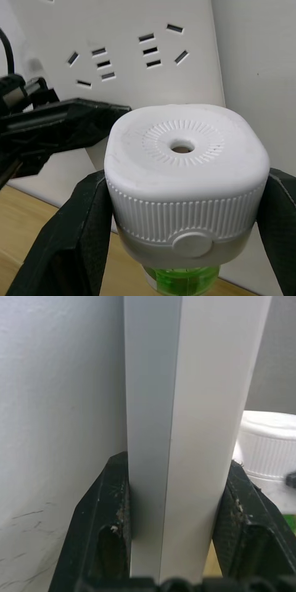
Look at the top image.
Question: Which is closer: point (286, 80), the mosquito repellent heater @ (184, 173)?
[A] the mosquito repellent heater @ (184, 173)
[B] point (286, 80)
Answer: [A] the mosquito repellent heater @ (184, 173)

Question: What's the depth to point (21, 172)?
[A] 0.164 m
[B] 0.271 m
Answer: [A] 0.164 m

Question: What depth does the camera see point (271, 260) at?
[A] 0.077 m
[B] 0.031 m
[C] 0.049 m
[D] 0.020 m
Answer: [A] 0.077 m

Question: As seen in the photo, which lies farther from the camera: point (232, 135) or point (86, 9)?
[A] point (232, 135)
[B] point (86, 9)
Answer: [B] point (86, 9)

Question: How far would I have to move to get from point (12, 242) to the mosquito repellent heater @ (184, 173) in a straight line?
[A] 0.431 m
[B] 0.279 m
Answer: [A] 0.431 m

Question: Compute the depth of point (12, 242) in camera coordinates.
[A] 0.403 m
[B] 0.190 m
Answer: [A] 0.403 m

